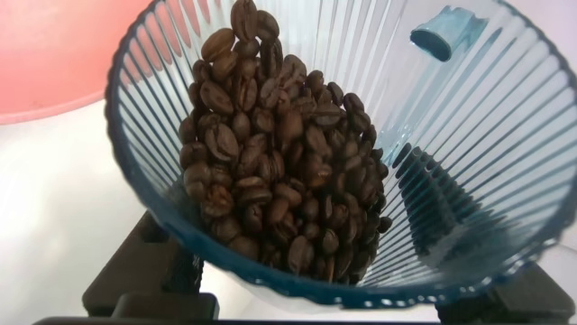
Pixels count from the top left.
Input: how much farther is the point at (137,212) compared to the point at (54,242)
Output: 43 mm
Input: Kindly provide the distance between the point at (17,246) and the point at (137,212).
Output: 71 mm
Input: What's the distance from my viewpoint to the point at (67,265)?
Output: 192 mm
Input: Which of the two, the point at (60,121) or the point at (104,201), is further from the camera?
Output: The point at (104,201)
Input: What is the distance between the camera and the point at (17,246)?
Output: 162 mm
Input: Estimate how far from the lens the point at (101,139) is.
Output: 178 mm
